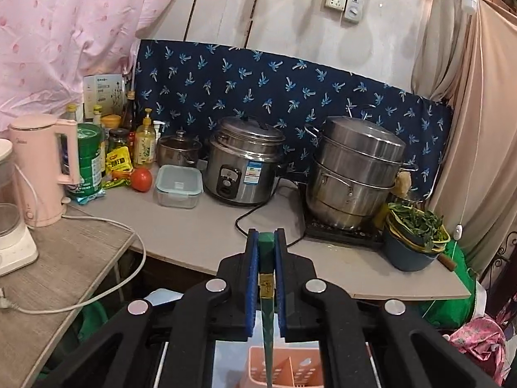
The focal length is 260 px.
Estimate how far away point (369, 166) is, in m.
0.681
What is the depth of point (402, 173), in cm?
84.5
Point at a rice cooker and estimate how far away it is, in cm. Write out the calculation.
Pixel: (243, 170)
Opposite edges: (209, 155), (276, 169)
Apparent size = √((276 - 209)² + (169 - 155)²) = 68 px
Physical size ≈ 22.4 cm
Distance = focal length × physical size / apparent size = 260 × 22.4 / 68 = 85.6 cm
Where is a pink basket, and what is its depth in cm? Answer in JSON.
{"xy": [299, 377], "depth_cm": 31.8}
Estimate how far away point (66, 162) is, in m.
0.476
